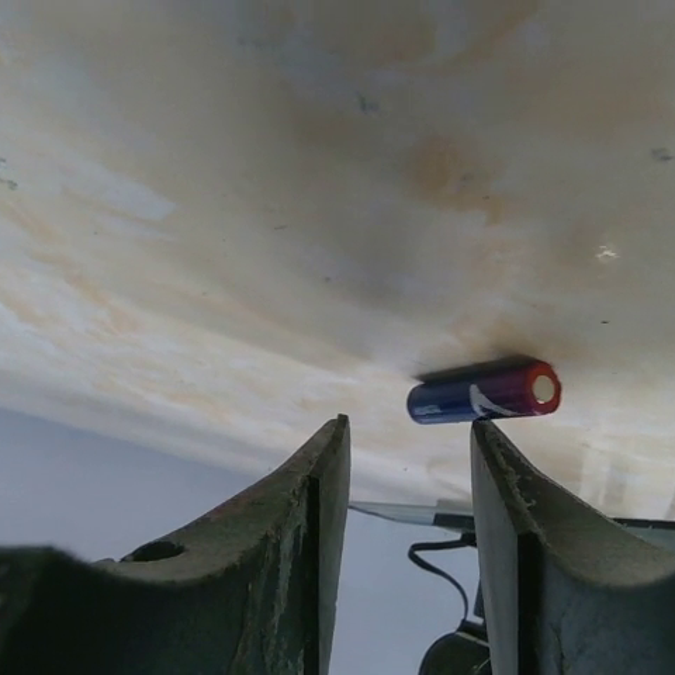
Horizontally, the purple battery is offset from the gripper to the right.
